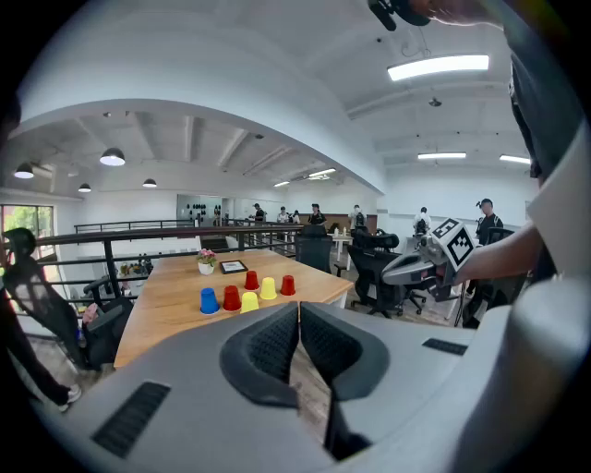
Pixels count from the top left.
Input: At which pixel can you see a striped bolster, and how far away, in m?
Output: This image doesn't seem to have a striped bolster in it.
Input: Where in the image do you see a blue cup, and how far from the camera (in m)?
Output: column 208, row 301, 0.41 m
Input: What's the z-distance of the spot at column 408, row 234 from the camera?
Output: About 3.76 m.
